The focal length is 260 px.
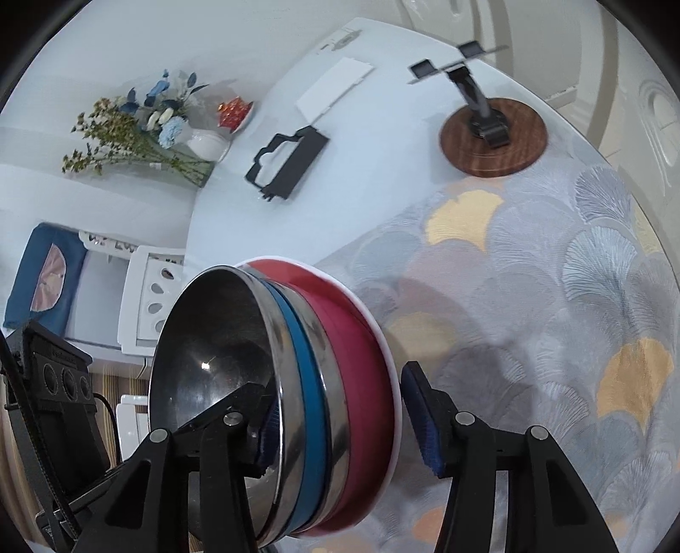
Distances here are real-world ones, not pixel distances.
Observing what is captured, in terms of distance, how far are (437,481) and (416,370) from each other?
87 mm

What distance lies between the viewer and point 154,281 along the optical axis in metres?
0.61

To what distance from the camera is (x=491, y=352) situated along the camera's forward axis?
0.12 metres

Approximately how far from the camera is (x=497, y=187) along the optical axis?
0.450 ft

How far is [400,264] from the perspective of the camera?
6.88 inches

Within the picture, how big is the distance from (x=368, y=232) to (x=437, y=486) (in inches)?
7.34

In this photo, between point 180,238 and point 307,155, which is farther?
point 180,238

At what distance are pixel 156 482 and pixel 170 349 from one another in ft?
0.42

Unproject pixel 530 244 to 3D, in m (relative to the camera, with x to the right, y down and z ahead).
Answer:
(0.109, -0.030, 0.119)

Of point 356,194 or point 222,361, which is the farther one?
point 356,194

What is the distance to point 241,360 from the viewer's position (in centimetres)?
15.5

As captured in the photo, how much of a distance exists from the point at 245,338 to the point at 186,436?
0.293ft

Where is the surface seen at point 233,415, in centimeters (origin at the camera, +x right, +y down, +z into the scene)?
(-3.4, 3.8, 7.3)

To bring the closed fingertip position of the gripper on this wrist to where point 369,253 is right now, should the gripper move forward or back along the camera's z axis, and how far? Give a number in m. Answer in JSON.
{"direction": "forward", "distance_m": 0.065}

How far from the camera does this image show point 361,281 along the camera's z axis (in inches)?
7.60

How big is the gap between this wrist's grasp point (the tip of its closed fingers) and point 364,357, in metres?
0.03

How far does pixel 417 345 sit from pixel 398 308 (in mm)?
28

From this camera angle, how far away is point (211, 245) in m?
0.44

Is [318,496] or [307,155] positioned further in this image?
[307,155]

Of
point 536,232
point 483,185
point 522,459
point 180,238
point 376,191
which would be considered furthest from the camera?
point 180,238

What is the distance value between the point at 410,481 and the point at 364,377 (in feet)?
0.31

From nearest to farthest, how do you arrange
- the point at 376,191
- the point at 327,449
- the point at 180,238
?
the point at 327,449 → the point at 376,191 → the point at 180,238

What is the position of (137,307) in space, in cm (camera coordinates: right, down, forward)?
(-54.9, 2.8, 55.5)

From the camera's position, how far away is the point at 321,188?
0.855 feet

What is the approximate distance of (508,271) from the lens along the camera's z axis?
0.13 meters

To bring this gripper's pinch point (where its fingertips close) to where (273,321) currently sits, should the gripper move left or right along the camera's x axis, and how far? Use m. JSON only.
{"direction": "left", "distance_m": 0.024}

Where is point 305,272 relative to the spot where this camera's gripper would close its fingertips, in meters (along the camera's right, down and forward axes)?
(-0.018, -0.048, -0.004)
